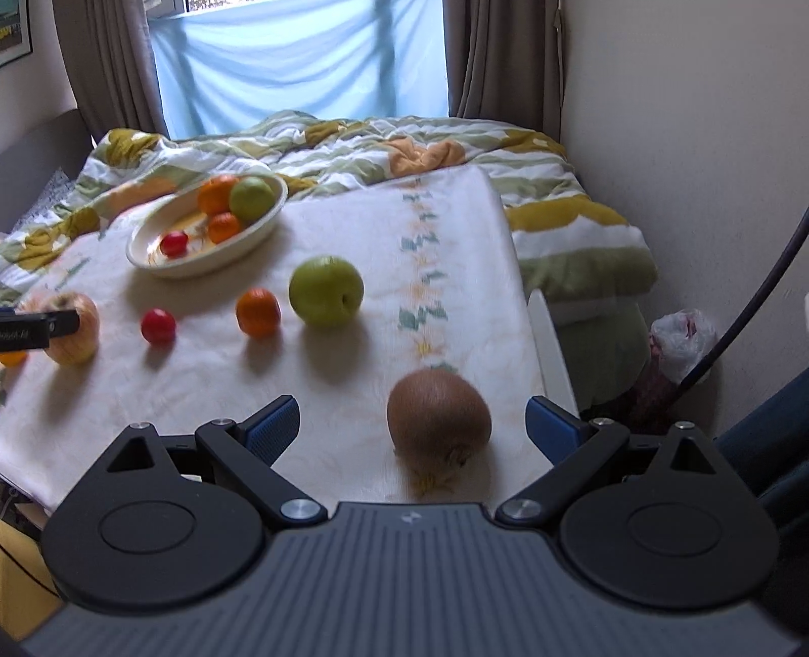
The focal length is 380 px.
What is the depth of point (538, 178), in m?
0.80
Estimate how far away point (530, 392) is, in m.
0.21
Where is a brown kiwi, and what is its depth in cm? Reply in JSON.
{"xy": [439, 420], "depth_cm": 17.4}
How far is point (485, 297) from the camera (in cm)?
28.0
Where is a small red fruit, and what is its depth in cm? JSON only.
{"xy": [158, 327], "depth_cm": 25.2}
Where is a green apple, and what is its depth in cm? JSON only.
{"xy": [327, 288], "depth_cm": 24.5}
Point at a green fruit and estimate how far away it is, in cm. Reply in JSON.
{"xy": [251, 194], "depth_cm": 35.4}
